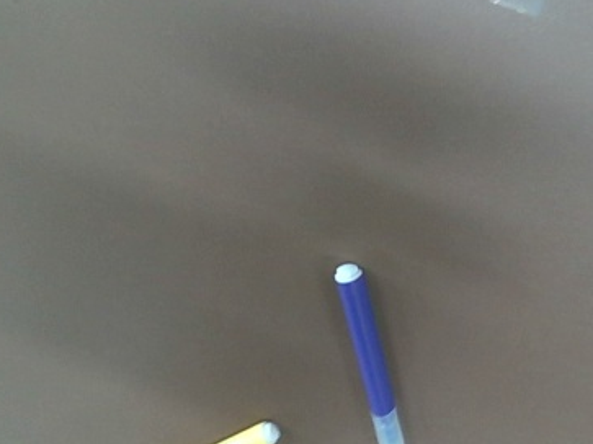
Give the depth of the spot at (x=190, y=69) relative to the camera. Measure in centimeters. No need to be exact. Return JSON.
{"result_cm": 33}
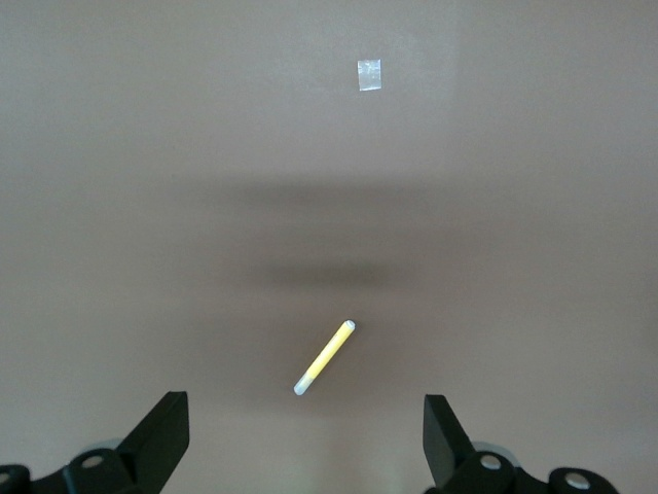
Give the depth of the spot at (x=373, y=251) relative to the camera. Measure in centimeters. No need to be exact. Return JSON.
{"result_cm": 49}
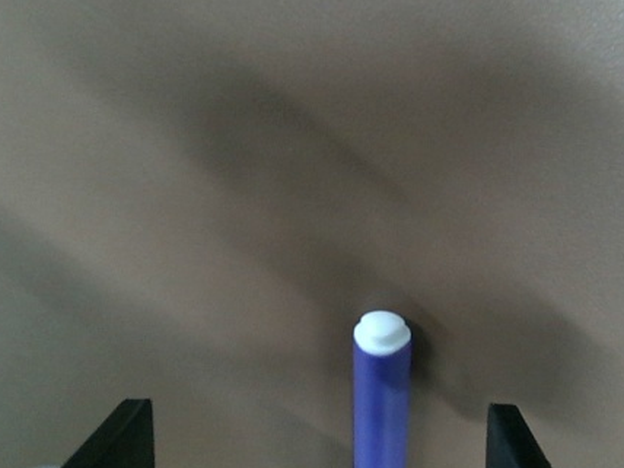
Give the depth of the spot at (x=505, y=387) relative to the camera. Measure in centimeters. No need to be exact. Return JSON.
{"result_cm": 16}
